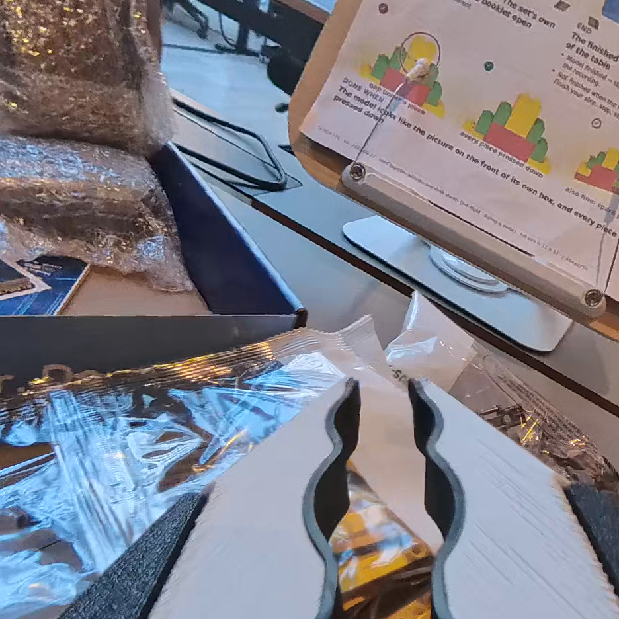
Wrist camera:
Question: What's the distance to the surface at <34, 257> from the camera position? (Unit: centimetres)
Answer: 32.2 cm

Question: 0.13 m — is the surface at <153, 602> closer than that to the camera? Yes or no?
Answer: yes

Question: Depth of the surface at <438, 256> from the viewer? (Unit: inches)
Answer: 20.9 in

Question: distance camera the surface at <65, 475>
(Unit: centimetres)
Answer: 18.0 cm

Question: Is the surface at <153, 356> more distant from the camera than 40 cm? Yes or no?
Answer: no

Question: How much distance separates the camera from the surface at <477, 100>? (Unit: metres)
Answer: 0.416 m

